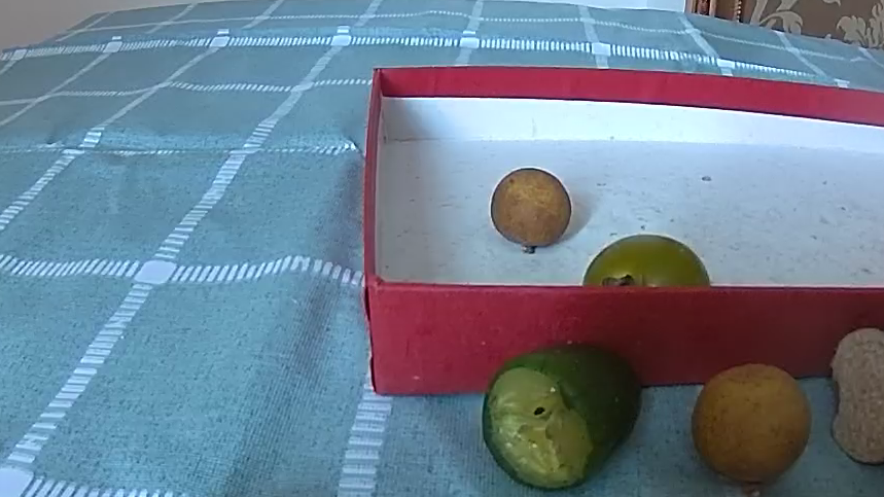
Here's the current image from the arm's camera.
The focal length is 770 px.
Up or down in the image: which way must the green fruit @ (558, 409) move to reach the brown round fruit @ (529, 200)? up
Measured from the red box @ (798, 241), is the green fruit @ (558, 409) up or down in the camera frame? down
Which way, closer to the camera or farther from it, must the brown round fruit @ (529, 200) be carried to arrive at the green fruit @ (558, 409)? closer
